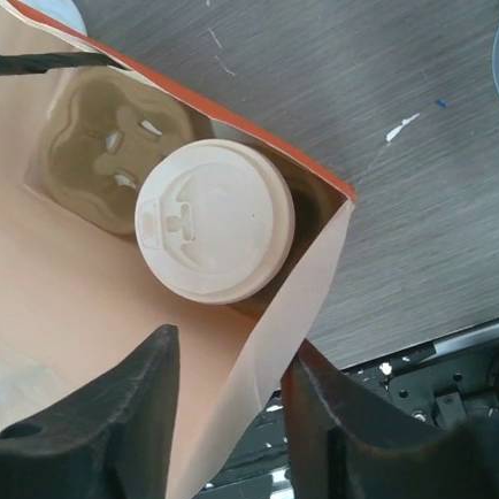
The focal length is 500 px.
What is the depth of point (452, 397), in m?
0.36
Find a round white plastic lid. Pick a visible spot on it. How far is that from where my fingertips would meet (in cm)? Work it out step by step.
Where the fingertips would meet: at (228, 342), depth: about 14.9 cm
Round white plastic lid: at (215, 215), depth: about 26.3 cm
Ahead = object depth - fingertip depth = 26.3 - 14.9 = 11.4 cm
Right of the fingertips: about -0.9 cm
Down from the fingertips: about -5.3 cm
Total distance = sqrt(ahead^2 + right^2 + down^2) = sqrt(11.4^2 + (-0.9)^2 + (-5.3)^2) = 12.6 cm
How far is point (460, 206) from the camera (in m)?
0.34
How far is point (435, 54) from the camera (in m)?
0.33
